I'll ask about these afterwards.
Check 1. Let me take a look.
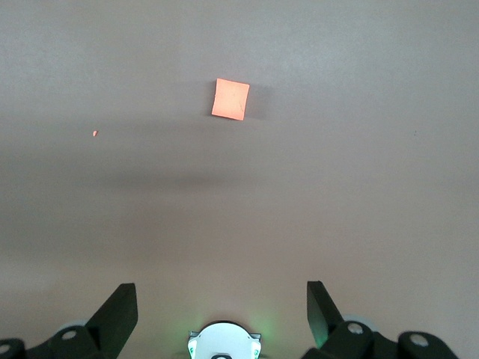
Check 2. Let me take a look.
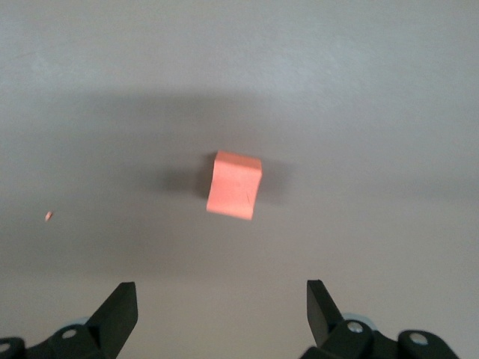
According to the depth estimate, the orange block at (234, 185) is 35.6 cm from the camera.
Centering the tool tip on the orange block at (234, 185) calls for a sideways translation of 0.4 cm right.
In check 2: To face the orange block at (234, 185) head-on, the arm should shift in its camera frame up.
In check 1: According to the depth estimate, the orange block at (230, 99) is 54.8 cm from the camera.
